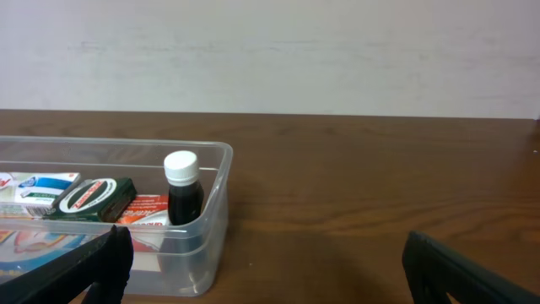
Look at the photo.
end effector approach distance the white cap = 5.5 in
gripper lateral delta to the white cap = Left by 3.0 in
